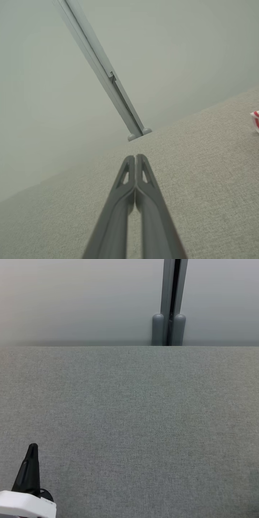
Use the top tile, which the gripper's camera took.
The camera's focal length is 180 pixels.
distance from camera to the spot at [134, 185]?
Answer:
Roughly 80 millimeters.
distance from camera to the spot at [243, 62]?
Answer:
Roughly 628 millimeters.
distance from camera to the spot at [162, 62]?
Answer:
Roughly 645 millimeters.
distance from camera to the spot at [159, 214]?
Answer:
Roughly 63 millimeters.
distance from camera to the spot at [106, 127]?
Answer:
Roughly 771 millimeters.
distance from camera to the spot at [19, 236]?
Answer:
Roughly 304 millimeters.
